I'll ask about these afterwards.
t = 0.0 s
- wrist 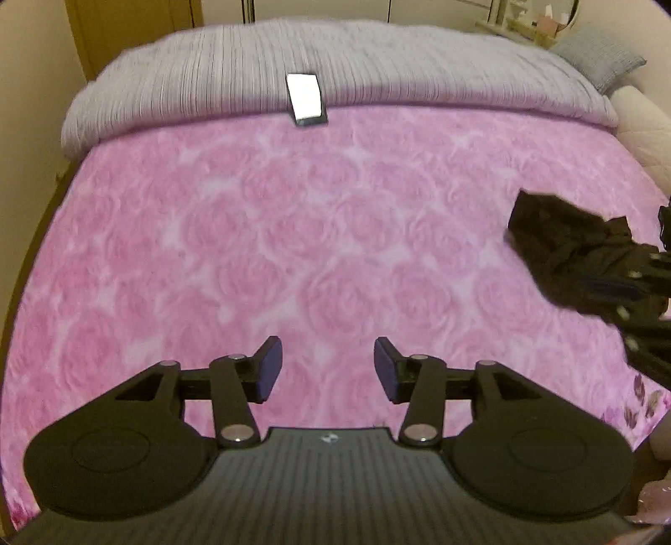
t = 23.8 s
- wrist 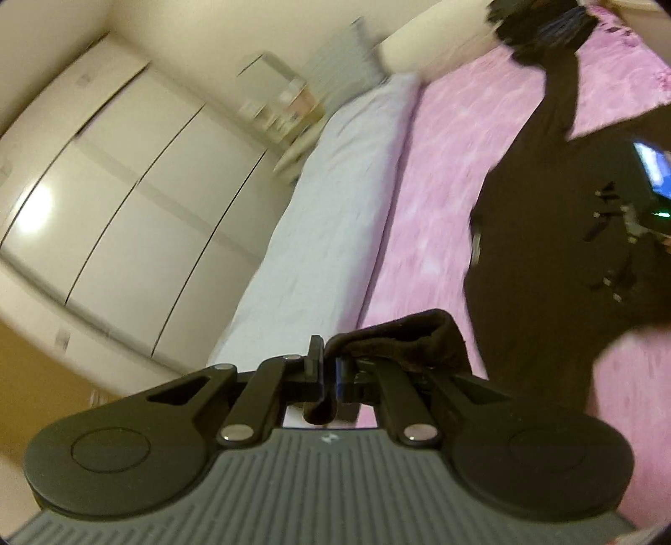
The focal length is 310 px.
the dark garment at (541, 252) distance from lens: 0.47 m
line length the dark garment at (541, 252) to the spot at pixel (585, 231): 0.09 m
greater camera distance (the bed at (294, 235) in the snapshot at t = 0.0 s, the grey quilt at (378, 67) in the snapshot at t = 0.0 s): the grey quilt
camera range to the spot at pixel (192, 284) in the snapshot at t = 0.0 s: 0.41 m
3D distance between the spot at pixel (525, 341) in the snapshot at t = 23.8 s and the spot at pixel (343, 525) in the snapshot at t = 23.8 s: 0.49 m
